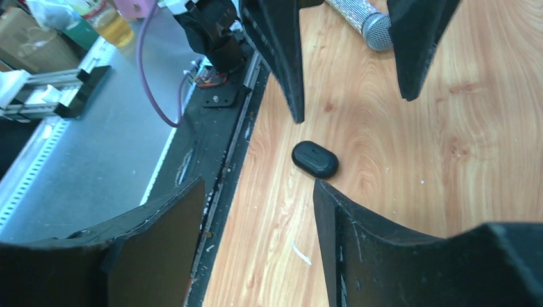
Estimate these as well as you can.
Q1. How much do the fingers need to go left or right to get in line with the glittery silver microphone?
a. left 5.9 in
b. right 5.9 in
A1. b

